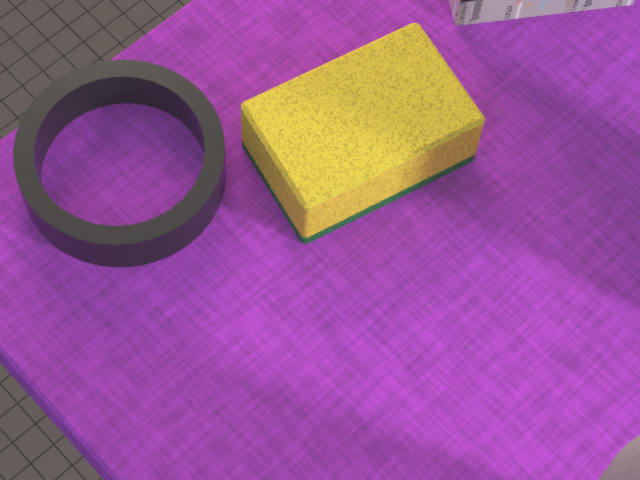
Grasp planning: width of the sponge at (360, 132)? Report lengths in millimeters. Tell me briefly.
Just about 70 mm.

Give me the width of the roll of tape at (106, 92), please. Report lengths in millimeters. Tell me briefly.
roughly 92 mm

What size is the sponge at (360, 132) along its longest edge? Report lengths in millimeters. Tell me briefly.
Maybe 99 mm.

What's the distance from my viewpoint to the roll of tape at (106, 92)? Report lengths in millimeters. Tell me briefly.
Estimated at 689 mm.

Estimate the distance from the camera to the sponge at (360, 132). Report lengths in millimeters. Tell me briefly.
654 mm or so.

